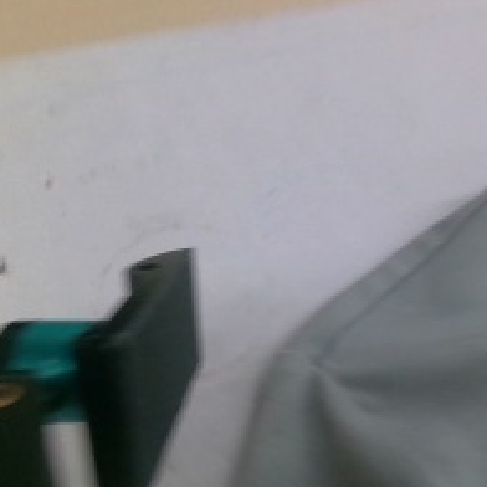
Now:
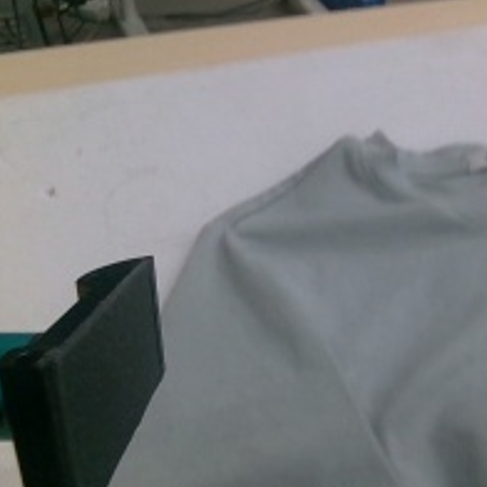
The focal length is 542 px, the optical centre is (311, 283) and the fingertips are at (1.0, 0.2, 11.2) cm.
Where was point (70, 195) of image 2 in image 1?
[34, 274]
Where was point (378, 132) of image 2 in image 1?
out of view
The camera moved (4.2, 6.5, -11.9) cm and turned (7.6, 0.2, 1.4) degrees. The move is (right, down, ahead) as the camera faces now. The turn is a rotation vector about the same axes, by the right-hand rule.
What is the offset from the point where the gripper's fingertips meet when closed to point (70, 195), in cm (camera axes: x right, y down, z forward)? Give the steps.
In image 1: (34, 274)
Lens distortion: small
Without the rotation = (34, 274) rotated by (-7.6, -0.2, -1.4) degrees = (30, 353)
Shift in y = 353 - 195 = 158 px
Pixels from centre = 353 - 283 = 70 px
Depth = (focal length * move down - pixels from centre * move ahead) / shift = (542 * 6.5 - 70 * (-11.9)) / 158 = (3523 - (-833)) / 158 = 4356 / 158 = 27.6 cm
Right of the camera = (x - centre x) * depth / focal length = (70 - 311) * 27.6 / 542 = -12.3 cm
Down from the camera = (y - centre y) * depth / focal length = (195 - 283) * 27.6 / 542 = -4.5 cm
Offset = (right, down, depth) - fingertips = (-12.3, -4.5, 27.6) - (1.0, 0.2, 11.2) = (-13.3, -4.7, 16.4) cm
Would closing now pinch that exact spot? no
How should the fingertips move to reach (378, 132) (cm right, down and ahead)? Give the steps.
In image 1: out of view, so can't triangulate
Depth: about 30.4 cm
Right of the camera = (x - centre x) * depth / focal length = (378 - 311) * 30.4 / 542 = 3.8 cm
Down from the camera = (y - centre y) * depth / focal length = (132 - 283) * 30.4 / 542 = -8.5 cm
Offset = (right, down, depth) - fingertips = (3.8, -8.5, 30.4) - (1.0, 0.2, 11.2) = (2.8, -8.7, 19.2) cm
Would closing now pinch that exact spot? no
